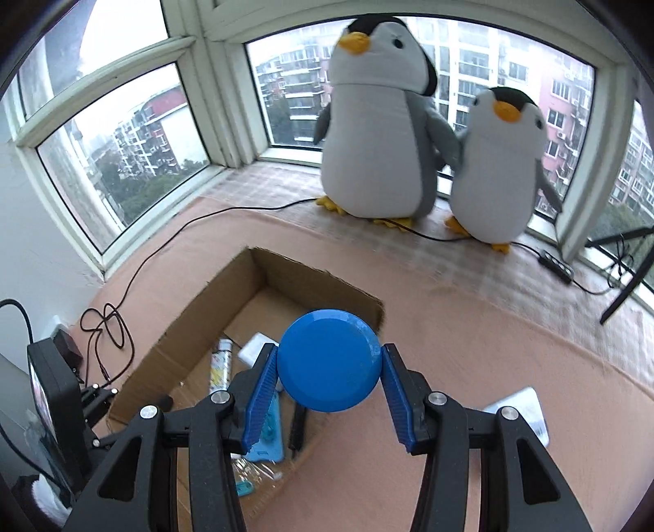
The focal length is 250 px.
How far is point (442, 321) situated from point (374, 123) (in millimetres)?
238

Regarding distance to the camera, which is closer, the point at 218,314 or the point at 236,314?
the point at 218,314

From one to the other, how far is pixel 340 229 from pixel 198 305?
220 mm

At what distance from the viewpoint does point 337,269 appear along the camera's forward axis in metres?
0.310

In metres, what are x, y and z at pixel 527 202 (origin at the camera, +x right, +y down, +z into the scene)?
(0.240, -0.098, 0.223)

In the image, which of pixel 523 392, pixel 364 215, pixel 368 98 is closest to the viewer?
pixel 523 392

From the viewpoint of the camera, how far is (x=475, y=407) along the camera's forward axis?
0.613 ft

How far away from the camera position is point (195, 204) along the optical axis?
476mm

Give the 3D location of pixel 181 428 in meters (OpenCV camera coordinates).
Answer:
(-0.047, 0.046, 0.062)

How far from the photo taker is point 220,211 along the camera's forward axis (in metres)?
0.428

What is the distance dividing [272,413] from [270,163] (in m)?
0.532

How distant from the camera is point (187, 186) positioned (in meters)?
0.500

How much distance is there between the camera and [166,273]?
1.159ft

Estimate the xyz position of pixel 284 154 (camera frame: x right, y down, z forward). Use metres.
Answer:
(-0.102, -0.297, 0.523)

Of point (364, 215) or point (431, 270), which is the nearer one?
point (431, 270)

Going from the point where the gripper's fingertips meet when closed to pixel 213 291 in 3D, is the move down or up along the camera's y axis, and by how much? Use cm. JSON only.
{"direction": "up", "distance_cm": 2.9}

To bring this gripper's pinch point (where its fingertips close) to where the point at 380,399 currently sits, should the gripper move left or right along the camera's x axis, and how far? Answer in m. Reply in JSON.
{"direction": "right", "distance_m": 0.046}

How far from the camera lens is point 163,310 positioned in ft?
1.003

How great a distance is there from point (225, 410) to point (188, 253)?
1.230 feet

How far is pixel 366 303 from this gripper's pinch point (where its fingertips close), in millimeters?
86

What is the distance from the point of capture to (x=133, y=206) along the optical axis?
422 millimetres

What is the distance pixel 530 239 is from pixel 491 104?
230 millimetres

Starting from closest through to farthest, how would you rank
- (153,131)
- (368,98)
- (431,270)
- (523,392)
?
(523,392) < (368,98) < (431,270) < (153,131)

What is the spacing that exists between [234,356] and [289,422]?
9.3cm

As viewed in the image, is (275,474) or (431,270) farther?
(431,270)

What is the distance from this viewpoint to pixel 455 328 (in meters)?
0.240

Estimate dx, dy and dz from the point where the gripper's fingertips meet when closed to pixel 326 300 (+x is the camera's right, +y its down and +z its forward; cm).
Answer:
(-0.3, -2.0, 11.4)
